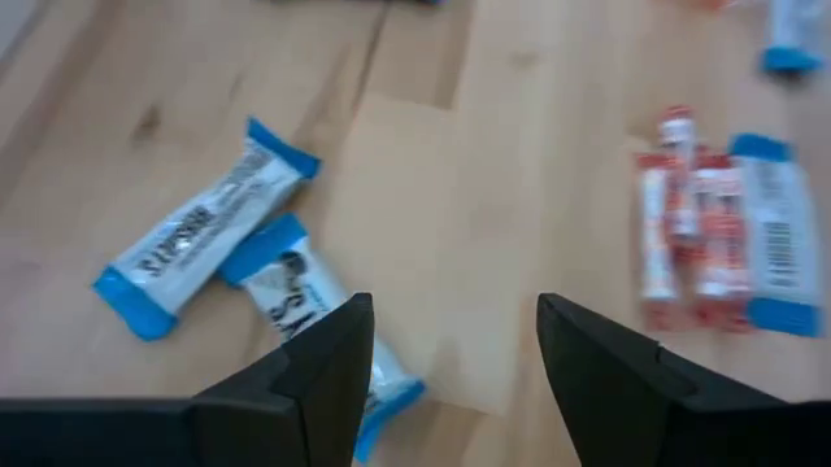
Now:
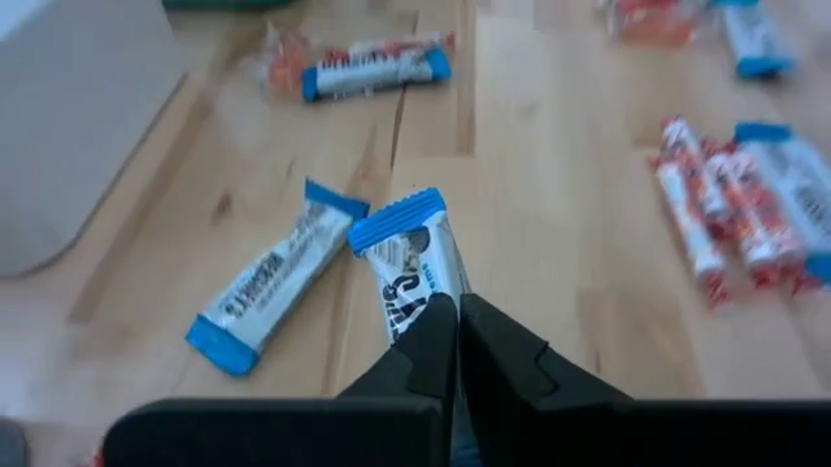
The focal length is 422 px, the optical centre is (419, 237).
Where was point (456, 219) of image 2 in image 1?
[416, 190]
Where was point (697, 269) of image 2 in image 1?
[644, 295]
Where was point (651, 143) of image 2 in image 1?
[645, 135]
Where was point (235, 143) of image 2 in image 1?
[170, 35]
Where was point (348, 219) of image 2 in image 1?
[295, 178]
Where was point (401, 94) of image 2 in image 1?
[384, 7]
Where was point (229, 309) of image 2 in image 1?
[144, 264]
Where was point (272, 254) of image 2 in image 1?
[198, 209]
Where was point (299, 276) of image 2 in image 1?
[231, 236]
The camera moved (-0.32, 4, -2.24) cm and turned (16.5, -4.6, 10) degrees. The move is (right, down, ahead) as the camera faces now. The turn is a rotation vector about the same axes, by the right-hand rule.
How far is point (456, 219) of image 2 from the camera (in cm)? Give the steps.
Same point in image 1: (416, 190)
Lens distortion: small
With the camera's turn undone = (416, 190) rotated by (-16.5, 4.6, -10) degrees = (453, 310)
Parallax in y = 310 - 219 = 91 px
Pixels from centre = 310 - 237 = 73 px
Depth = (focal length · move down - pixels from centre · move ahead) / parallax = (422 · 4 - 73 · (-2.24)) / 91 = (1688 - (-163.52)) / 91 = 1851.52 / 91 = 20.3 cm
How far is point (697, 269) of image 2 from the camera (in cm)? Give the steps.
Same point in image 1: (644, 295)
Lens distortion: small
With the camera's turn undone = (644, 295) rotated by (-16.5, 4.6, -10) degrees = (728, 383)
Parallax in y = 383 - 269 = 114 px
Pixels from centre = 383 - 237 = 146 px
Depth = (focal length · move down - pixels from centre · move ahead) / parallax = (422 · 4 - 146 · (-2.24)) / 114 = (1688 - (-327.04)) / 114 = 2015.04 / 114 = 17.7 cm
